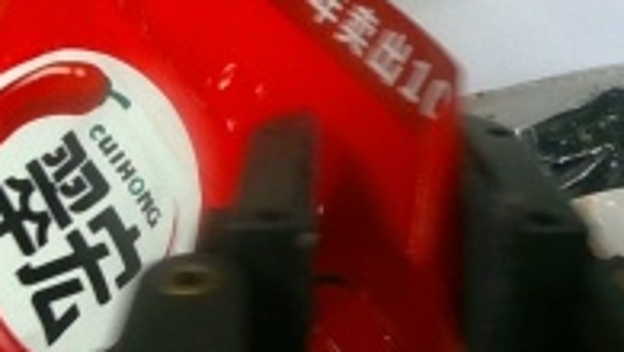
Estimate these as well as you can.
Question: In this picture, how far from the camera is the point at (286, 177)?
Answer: 8.5 centimetres

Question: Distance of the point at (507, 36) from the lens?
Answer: 19.0 centimetres

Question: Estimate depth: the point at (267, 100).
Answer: 10.6 centimetres

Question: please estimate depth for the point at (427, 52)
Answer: 9.3 centimetres

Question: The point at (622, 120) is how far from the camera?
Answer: 13.7 centimetres

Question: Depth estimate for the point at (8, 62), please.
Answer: 15.3 centimetres

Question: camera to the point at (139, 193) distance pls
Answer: 11.9 centimetres

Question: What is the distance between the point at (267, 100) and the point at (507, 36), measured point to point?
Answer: 10.7 centimetres

